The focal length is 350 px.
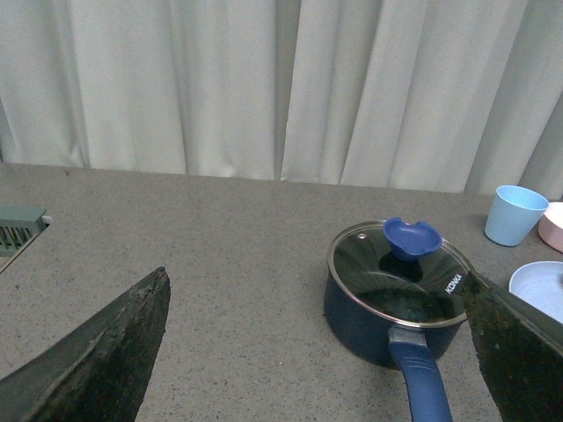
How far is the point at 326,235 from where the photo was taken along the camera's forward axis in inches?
23.05

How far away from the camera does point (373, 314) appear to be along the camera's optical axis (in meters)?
0.343

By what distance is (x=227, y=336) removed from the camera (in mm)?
404

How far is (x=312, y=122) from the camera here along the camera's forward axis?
2.134ft

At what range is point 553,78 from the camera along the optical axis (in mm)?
609

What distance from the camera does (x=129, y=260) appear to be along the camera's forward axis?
505mm

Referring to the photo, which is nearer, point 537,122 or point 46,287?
point 46,287

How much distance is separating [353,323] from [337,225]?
26.2cm

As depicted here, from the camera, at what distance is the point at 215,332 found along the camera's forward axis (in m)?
0.408

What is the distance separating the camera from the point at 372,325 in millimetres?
352

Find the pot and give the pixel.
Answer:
[396,308]

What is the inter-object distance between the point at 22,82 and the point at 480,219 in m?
0.889

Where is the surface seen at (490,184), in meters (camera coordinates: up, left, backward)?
(0.069, -0.447, -0.744)

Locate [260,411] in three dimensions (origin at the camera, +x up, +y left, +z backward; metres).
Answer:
(-0.188, 0.019, -0.338)

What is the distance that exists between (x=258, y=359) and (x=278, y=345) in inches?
1.12

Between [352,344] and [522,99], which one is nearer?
[352,344]

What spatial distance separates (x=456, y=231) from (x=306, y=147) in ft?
1.032

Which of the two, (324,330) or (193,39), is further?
(193,39)
